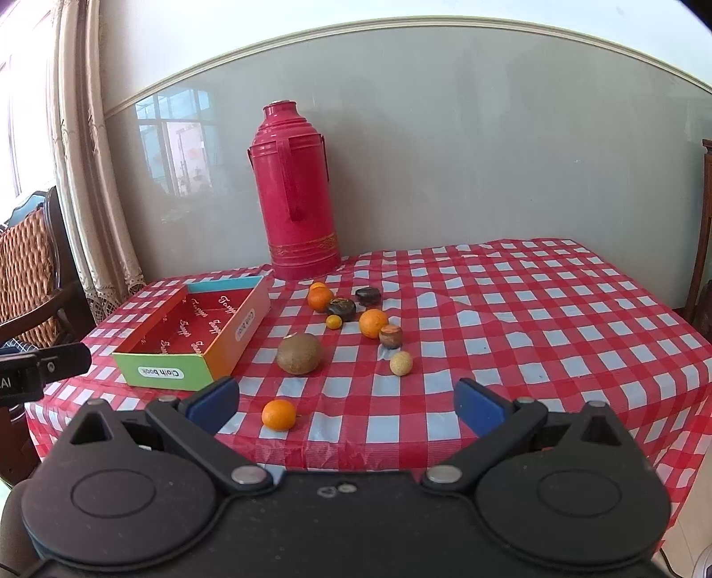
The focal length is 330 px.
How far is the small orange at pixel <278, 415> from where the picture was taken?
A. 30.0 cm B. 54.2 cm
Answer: A. 30.0 cm
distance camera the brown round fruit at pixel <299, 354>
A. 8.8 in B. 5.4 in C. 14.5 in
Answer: C. 14.5 in
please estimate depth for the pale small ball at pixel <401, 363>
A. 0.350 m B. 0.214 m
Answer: A. 0.350 m
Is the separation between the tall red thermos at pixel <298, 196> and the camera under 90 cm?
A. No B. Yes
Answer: B. Yes
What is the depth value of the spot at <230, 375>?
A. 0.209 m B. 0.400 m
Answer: B. 0.400 m
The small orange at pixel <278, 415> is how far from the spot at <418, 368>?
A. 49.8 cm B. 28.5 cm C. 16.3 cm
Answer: C. 16.3 cm
